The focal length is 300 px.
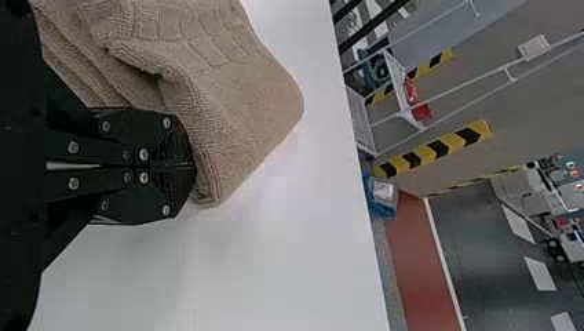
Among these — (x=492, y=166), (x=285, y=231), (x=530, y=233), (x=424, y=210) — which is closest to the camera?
(x=285, y=231)

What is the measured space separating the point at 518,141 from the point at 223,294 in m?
2.267

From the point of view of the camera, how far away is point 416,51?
2253 mm

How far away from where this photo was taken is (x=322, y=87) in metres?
0.449

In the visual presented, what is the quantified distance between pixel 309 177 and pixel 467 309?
9.749ft

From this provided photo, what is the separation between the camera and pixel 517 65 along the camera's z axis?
173.5cm

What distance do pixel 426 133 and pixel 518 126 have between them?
1.665 feet

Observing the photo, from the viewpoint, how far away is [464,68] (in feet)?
6.449

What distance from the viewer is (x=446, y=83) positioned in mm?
2031

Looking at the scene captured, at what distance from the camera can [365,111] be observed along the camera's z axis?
96.17 inches

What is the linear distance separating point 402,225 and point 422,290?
18.73 inches

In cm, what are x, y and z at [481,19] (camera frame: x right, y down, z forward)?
(122.3, -95.4, 196.0)

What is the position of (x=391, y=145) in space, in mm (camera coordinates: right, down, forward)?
(696, -137, 2182)

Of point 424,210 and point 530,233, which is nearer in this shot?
point 424,210

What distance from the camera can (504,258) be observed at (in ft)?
13.691

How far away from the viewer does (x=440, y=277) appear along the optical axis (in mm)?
2430

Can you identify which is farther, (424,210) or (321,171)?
(424,210)

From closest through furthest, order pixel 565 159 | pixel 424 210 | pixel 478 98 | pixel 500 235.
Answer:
pixel 478 98 → pixel 424 210 → pixel 500 235 → pixel 565 159

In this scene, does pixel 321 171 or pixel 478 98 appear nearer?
pixel 321 171

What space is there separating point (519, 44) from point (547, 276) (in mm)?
6330

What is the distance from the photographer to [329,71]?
48.7cm

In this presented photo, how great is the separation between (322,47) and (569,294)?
954.1cm

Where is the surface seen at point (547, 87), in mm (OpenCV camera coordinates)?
(1348, -412, 1592)
